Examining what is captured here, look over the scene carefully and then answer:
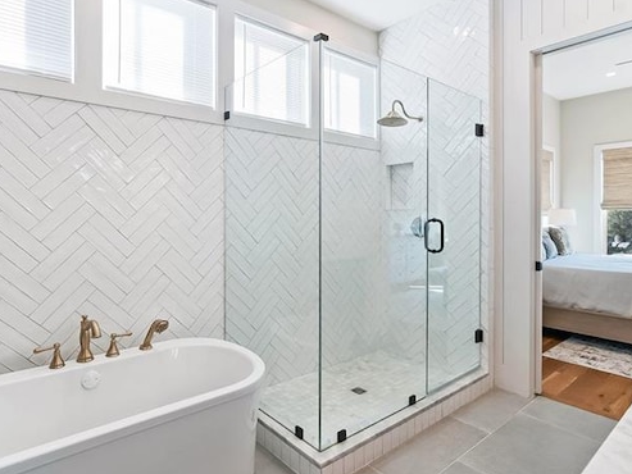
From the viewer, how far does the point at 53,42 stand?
1.93m

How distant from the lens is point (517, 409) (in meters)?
2.73

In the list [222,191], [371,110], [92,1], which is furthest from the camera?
[371,110]

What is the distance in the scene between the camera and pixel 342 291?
2.96 meters

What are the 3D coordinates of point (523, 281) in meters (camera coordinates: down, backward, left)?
(0.31, -2.90, -1.47)

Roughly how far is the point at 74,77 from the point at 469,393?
315 cm

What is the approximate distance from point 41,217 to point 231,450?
1.47m

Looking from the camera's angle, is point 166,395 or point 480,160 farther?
point 480,160

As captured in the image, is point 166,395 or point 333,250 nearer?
point 166,395

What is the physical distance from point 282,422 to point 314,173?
1.54 meters

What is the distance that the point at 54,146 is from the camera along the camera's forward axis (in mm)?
1924

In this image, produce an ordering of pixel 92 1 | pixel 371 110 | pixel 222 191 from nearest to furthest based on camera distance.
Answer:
pixel 92 1, pixel 222 191, pixel 371 110

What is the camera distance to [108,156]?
211cm

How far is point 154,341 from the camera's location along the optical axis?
231 cm

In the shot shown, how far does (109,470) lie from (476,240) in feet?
8.93

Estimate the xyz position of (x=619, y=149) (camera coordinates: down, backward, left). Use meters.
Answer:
(-1.33, -6.16, -4.56)

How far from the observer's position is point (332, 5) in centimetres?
315

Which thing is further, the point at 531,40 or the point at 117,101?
the point at 531,40

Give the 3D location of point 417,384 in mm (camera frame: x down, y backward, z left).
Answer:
(1013, -2757, -686)

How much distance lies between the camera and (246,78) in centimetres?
266

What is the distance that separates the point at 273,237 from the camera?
268 centimetres

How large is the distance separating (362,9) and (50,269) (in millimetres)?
3005

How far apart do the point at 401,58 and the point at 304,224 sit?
76.4 inches
